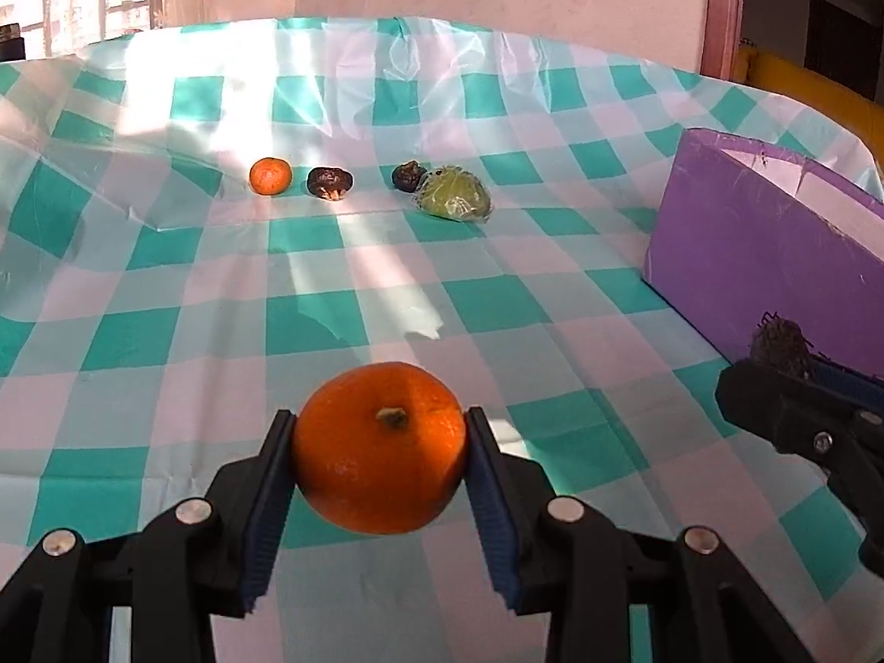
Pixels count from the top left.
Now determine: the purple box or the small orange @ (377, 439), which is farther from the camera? The purple box lies farther out.
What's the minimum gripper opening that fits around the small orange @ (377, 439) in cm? Something like 3.9 cm.
